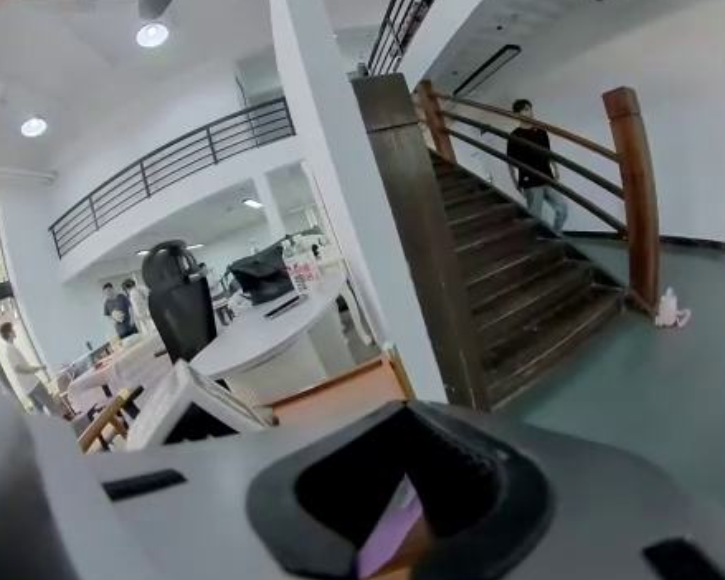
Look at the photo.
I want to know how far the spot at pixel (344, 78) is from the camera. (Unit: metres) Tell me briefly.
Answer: In camera coordinates, the spot at pixel (344, 78) has a depth of 0.48m.
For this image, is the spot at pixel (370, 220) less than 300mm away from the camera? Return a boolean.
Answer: false
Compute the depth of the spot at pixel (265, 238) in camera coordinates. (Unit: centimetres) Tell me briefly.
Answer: From the lens, the spot at pixel (265, 238) is about 521cm away.
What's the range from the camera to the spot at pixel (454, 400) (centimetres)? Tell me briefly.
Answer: Along the camera's viewing axis, the spot at pixel (454, 400) is 72cm out.
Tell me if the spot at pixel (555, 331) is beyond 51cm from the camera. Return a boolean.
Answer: true
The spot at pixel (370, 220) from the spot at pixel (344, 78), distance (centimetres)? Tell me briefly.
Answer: The 3D distance between the spot at pixel (370, 220) and the spot at pixel (344, 78) comes to 35cm.
